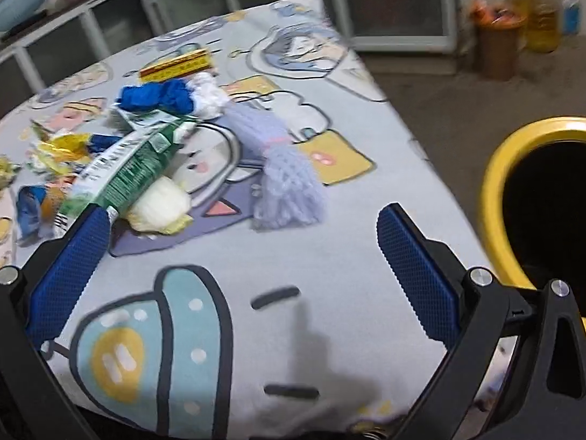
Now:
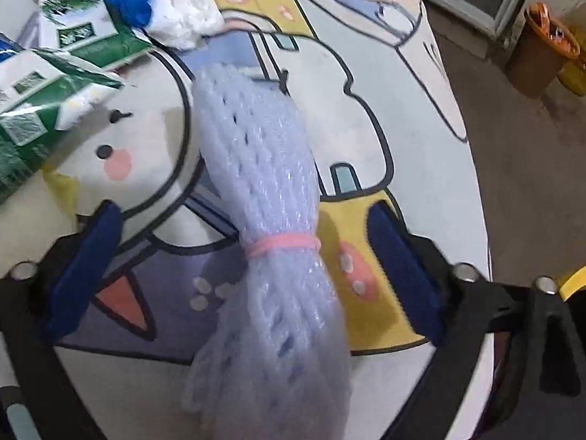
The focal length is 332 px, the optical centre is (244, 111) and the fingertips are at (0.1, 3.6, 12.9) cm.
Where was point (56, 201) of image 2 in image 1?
[177, 186]
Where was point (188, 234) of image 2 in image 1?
[242, 174]
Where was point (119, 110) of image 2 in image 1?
[192, 152]
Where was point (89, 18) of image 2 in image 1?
[158, 119]
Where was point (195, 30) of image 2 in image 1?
[219, 106]
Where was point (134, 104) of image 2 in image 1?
[199, 147]
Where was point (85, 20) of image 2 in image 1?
[156, 120]
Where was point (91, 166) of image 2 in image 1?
[187, 173]
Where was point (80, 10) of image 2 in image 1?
[150, 118]
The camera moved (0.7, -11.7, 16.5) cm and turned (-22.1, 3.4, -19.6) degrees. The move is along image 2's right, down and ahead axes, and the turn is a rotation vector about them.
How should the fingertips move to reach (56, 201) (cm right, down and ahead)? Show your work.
In image 1: (177, 186)
Lens distortion: noticeable, but triangulation still works here
With the camera's turn undone = (177, 186) rotated by (22.1, -3.4, 19.6) degrees = (157, 28)
Parallax in y = 28 - 201 = -173 px
Pixels from centre = 28 - 111 = -83 px
Depth = (focal length × move down - pixels from centre × move ahead) / parallax = (332 × (-11.7) - (-83) × 16.5) / (-173) = (-3884.4 - (-1369.5)) / (-173) = -2514.9 / (-173) = 14.5 cm
Right of the camera ≈ -9.6 cm
Down from the camera ≈ 4.6 cm
Offset = (right, down, depth) - fingertips = (-9.6, 4.6, 14.5) - (0.1, 3.6, 12.9) = (-9.7, 1.0, 1.6) cm
Would the fingertips close on that exact spot? no
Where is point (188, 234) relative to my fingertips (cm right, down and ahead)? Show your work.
In image 1: (242, 174)
Lens distortion: small
With the camera's turn undone = (242, 174) rotated by (22.1, -3.4, 19.6) degrees = (223, 39)
Parallax in y = 39 - 234 = -195 px
Pixels from centre = 39 - 111 = -72 px
Depth = (focal length × move down - pixels from centre × move ahead) / parallax = (332 × (-11.7) - (-72) × 16.5) / (-195) = (-3884.4 - (-1188)) / (-195) = -2696.4 / (-195) = 13.8 cm
Right of the camera ≈ -2.5 cm
Down from the camera ≈ 5.4 cm
Offset = (right, down, depth) - fingertips = (-2.5, 5.4, 13.8) - (0.1, 3.6, 12.9) = (-2.6, 1.8, 0.9) cm
Would the fingertips close on that exact spot? no
